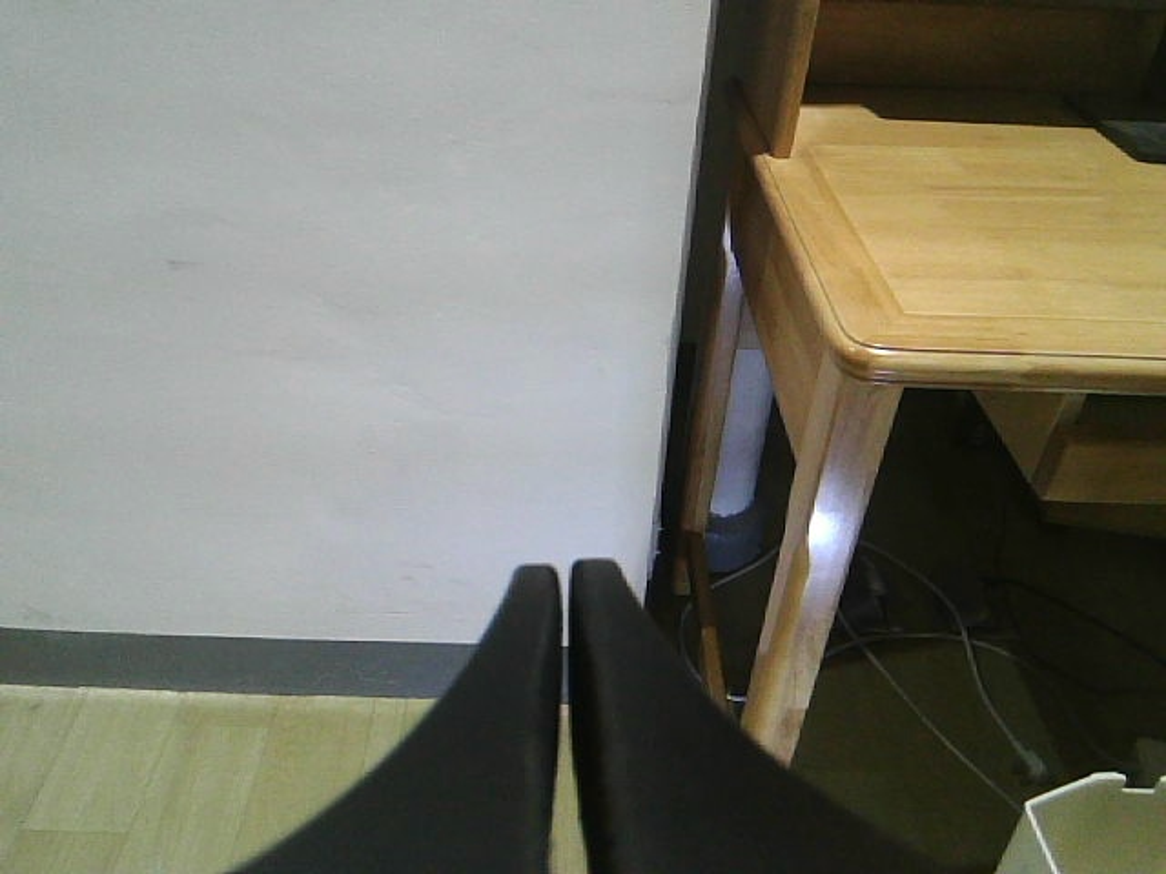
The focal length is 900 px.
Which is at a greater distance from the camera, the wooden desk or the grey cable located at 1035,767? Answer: Of the wooden desk and the grey cable located at 1035,767, the camera is farther from the grey cable.
